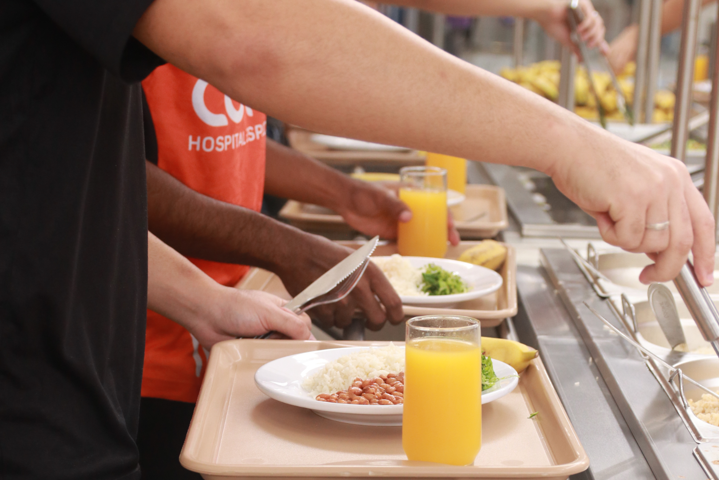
Prompt: How about the tall drinking glass at pixel [442, 390], does it exceed 8 centimetres across?
Response: no

Prompt: What size is the tall drinking glass at pixel [442, 390] along its longest edge? Answer in a sentence.
Response: It's about 12.1 centimetres long.

Prompt: The white ceramic plate at pixel [308, 362] is how far from the camera? Answer in a sentence.
Response: I'd say 110.6 centimetres.

Prompt: The beige cafeteria tray at pixel [470, 309] — depth? Tell me briefly.
Response: 134.1 centimetres, roughly.

